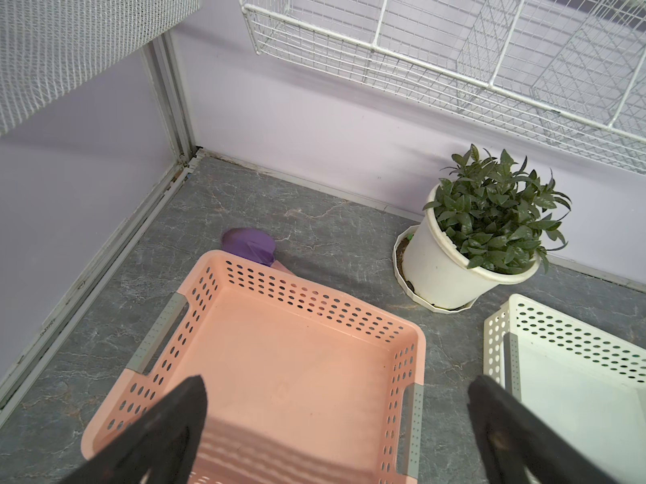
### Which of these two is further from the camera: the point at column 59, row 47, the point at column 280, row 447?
Of the two, the point at column 59, row 47 and the point at column 280, row 447, the farther is the point at column 280, row 447.

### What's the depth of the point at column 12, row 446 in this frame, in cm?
Looking through the camera, the point at column 12, row 446 is about 29.2 centimetres away.

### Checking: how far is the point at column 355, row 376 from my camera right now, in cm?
The point at column 355, row 376 has a depth from the camera of 37.6 centimetres.

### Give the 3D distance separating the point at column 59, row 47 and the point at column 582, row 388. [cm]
Measured point to point, the point at column 59, row 47 and the point at column 582, row 388 are 69.8 centimetres apart.

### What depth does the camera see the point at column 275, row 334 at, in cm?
The distance between the lens and the point at column 275, row 334 is 38.9 centimetres.

